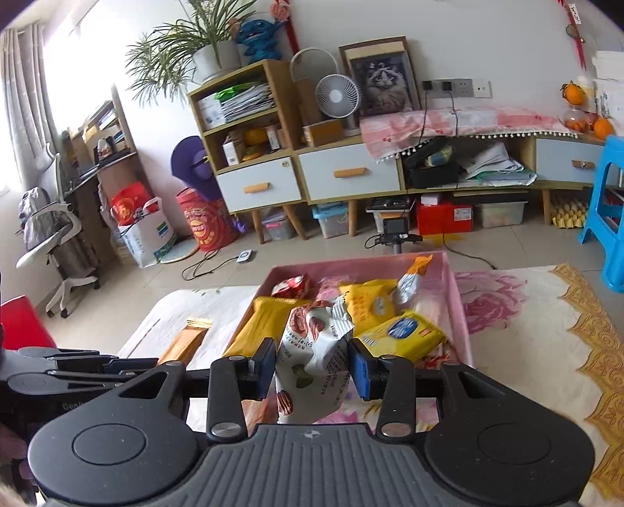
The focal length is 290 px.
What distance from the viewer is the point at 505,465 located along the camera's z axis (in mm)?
37

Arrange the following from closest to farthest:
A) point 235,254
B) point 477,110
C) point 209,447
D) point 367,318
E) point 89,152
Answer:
point 209,447
point 367,318
point 477,110
point 235,254
point 89,152

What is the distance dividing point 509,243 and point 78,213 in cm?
272.2

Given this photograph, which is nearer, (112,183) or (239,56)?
(239,56)

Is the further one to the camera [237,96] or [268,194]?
[268,194]

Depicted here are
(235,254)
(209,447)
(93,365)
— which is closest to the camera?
(209,447)

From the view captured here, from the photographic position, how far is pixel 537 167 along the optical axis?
790 millimetres

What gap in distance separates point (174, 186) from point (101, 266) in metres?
1.067

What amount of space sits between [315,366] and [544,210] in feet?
4.228

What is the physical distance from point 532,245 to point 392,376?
1132 millimetres

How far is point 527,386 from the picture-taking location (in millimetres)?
213

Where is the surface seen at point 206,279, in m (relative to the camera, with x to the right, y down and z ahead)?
(-0.499, 0.015, 1.283)

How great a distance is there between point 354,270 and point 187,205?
1271 mm

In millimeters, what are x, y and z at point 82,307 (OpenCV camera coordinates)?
(-1543, 212, 1475)

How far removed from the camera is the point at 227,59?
0.930m

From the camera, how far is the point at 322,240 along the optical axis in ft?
4.219

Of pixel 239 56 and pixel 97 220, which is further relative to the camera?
pixel 97 220

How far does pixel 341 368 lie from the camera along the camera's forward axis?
125mm

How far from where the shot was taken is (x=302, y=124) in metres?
1.103

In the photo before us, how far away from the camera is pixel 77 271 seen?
1.750 metres

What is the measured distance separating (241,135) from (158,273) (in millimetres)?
908

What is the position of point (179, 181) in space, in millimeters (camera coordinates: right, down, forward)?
(-829, -579, 1591)

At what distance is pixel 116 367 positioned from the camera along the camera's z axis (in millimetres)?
216
